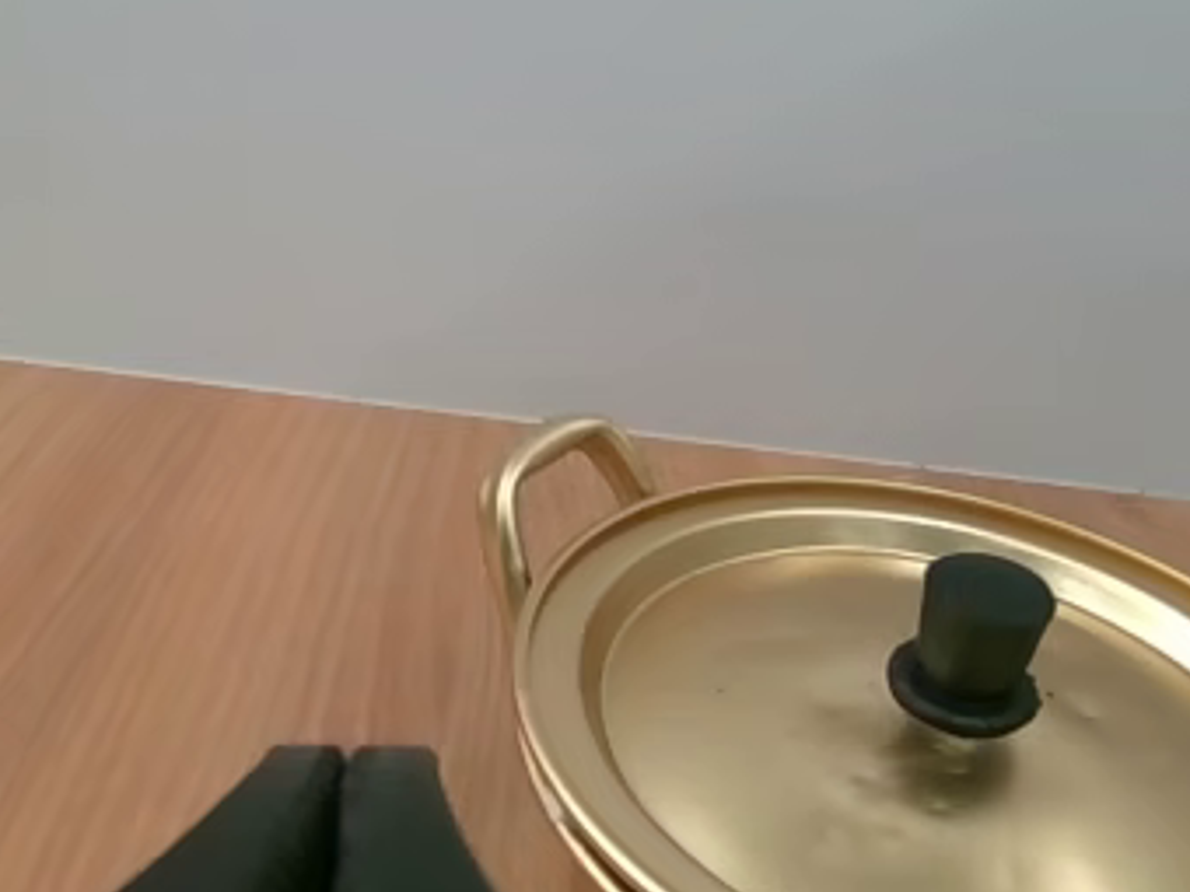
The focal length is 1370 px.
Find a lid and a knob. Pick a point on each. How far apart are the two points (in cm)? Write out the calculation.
Lid: at (1104, 834), depth: about 23.2 cm
Knob: at (974, 641), depth: about 24.2 cm
Difference across the image: about 3.7 cm
Depth difference = 24.2 - 23.2 = 1.0 cm
Distance = sqrt(difference across the image^2 + depth difference^2) = sqrt(3.7^2 + 1.0^2) = 3.8 cm
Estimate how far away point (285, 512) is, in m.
0.437
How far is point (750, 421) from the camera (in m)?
0.499
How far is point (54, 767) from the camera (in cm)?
32.7
